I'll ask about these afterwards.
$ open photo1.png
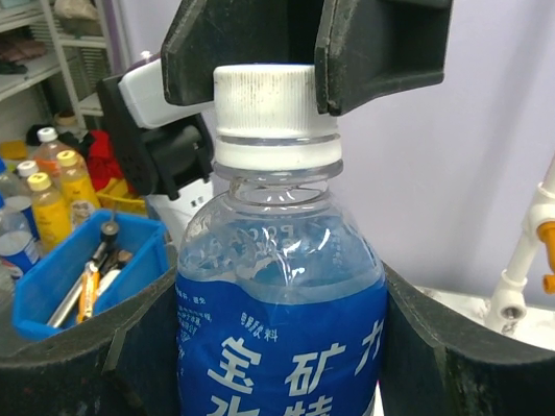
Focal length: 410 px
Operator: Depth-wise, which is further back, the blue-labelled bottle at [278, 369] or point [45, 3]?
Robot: point [45, 3]
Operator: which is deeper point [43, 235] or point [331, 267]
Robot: point [43, 235]
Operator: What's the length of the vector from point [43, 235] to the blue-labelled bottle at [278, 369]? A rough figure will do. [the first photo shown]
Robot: approx. 0.77m
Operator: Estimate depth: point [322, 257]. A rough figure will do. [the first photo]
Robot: approx. 0.10m
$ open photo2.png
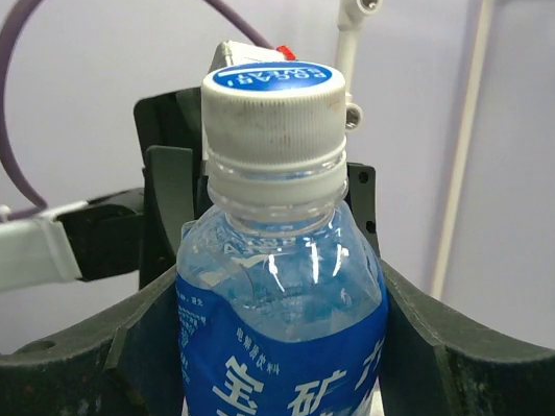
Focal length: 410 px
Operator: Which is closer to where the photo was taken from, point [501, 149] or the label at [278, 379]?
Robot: the label at [278, 379]
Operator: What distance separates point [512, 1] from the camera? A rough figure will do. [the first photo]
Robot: approx. 0.51m
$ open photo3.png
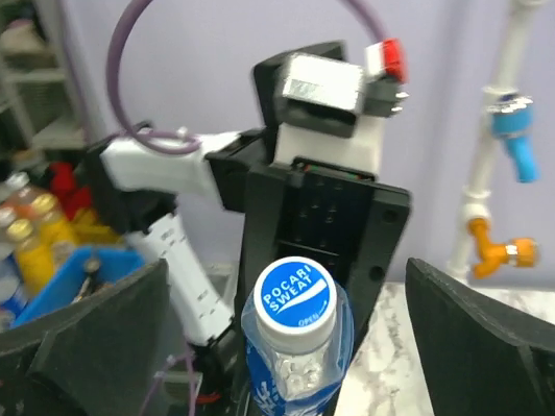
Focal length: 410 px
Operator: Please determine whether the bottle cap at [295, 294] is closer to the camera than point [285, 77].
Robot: yes
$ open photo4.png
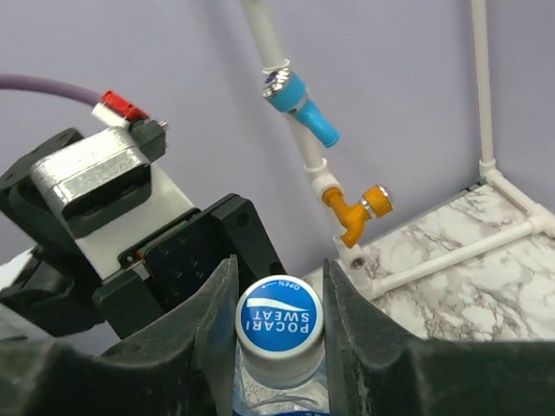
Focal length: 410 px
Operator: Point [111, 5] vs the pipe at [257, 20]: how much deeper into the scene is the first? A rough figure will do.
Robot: approx. 0.11m
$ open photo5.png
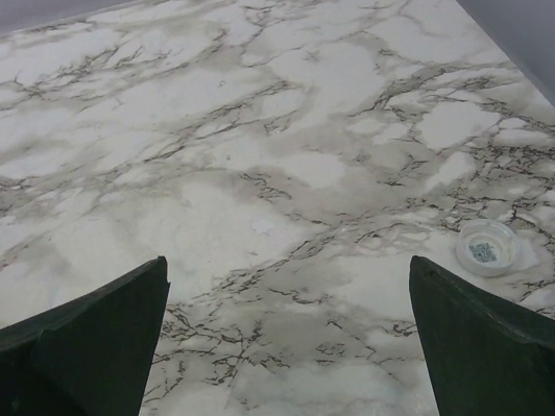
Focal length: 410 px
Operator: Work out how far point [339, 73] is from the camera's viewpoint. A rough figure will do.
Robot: approx. 0.33m
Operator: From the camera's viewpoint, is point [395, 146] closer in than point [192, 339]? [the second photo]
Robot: no
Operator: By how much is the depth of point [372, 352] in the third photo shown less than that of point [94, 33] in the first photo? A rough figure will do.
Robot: 1.39m
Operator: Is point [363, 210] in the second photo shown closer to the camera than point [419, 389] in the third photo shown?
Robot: yes
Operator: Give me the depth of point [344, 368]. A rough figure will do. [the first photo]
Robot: approx. 0.10m
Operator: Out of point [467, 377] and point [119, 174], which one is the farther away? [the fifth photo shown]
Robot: point [119, 174]
